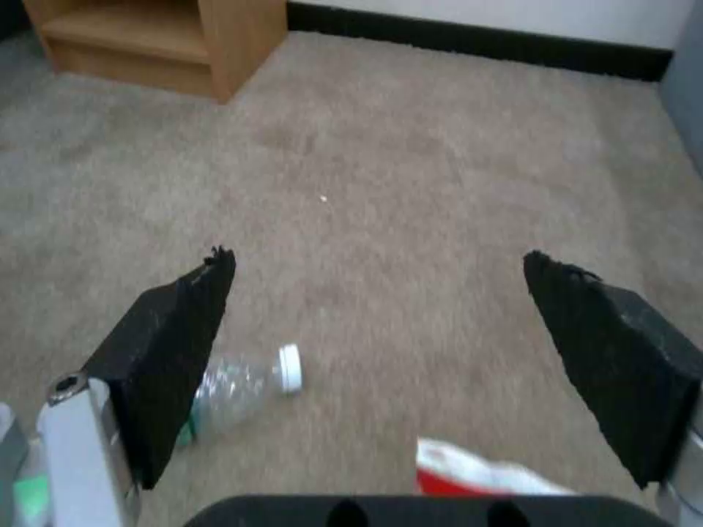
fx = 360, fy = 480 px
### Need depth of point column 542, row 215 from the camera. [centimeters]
49.6

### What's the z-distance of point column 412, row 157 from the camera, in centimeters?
57.0

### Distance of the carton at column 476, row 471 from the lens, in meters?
0.225

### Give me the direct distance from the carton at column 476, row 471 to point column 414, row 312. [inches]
7.3

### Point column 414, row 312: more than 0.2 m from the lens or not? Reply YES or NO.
YES

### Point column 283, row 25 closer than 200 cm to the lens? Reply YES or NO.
YES

